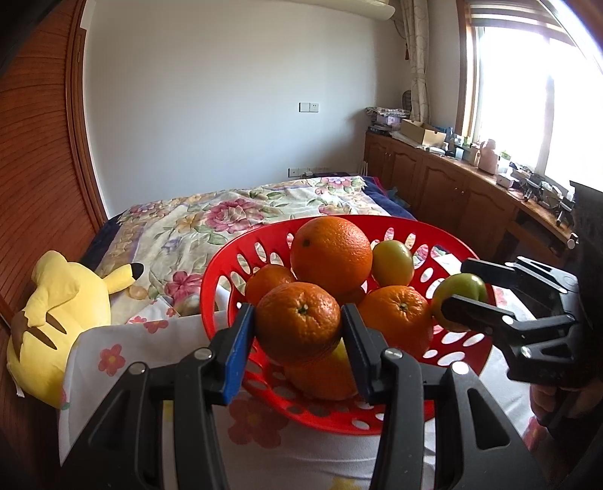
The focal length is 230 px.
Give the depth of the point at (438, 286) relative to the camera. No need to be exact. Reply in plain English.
From the lens, the point at (438, 286) is about 16 cm away.
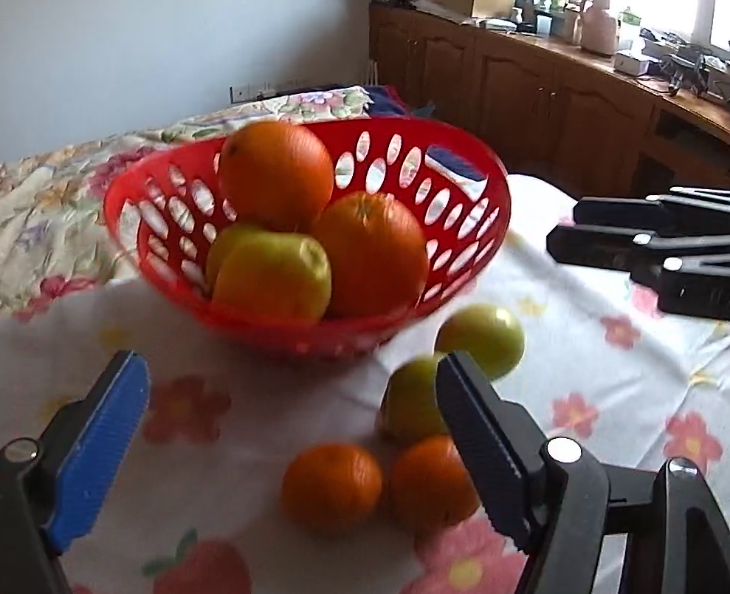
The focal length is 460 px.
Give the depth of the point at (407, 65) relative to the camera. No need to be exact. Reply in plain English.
From the lens, the point at (407, 65) is about 194 cm away.
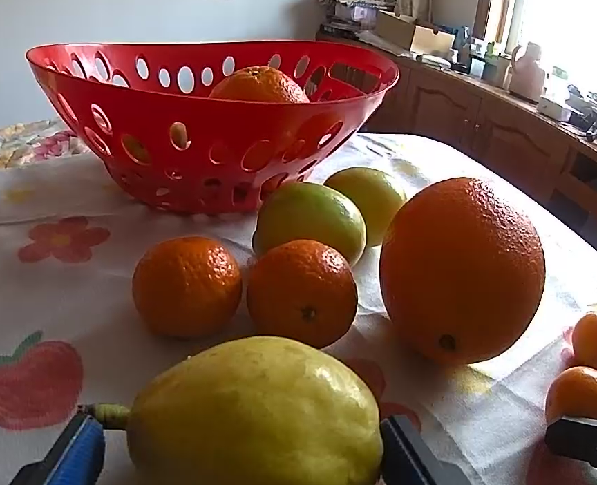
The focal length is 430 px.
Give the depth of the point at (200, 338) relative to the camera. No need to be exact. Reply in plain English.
From the lens, the point at (200, 338) is about 18 cm away.
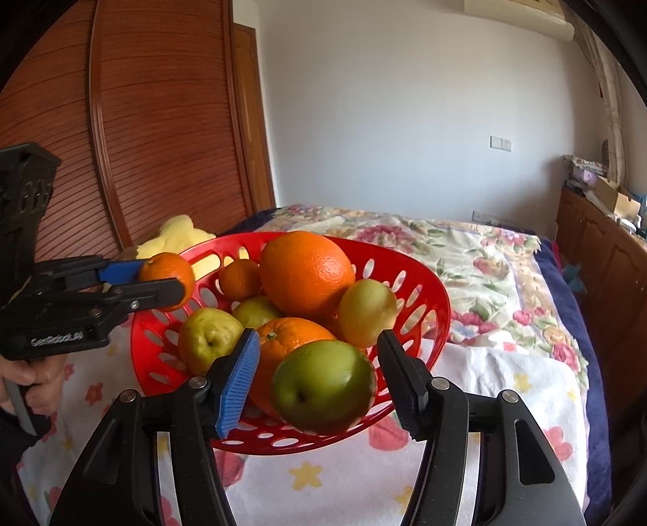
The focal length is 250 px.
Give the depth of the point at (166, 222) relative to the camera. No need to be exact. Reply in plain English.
From the lens, the point at (166, 222) is about 67 cm away.
